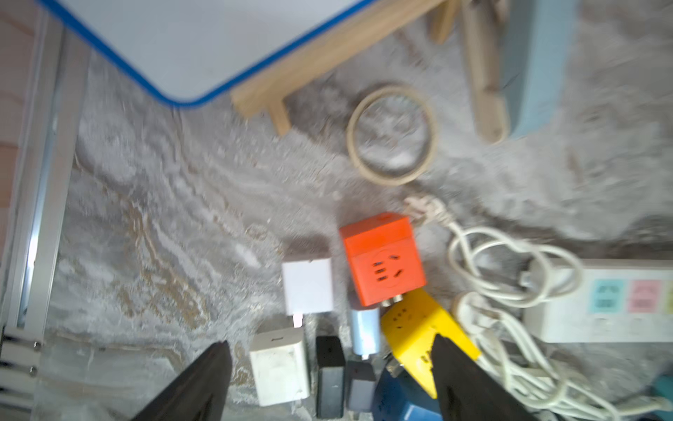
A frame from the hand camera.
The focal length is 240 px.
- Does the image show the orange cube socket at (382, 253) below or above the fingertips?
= above
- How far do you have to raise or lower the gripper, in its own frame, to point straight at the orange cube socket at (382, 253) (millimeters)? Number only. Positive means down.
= 29
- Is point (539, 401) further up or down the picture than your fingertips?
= down
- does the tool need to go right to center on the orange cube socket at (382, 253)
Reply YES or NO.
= YES
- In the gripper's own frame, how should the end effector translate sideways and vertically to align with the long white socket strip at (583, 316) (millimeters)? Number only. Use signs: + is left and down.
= [-262, 110]
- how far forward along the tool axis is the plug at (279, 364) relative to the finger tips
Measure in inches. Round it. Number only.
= 3
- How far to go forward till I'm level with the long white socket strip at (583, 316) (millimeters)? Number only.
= 111
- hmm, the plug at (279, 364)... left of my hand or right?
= left
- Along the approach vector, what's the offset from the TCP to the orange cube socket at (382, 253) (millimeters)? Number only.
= 102
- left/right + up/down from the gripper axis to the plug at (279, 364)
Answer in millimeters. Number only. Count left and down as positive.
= [51, 142]
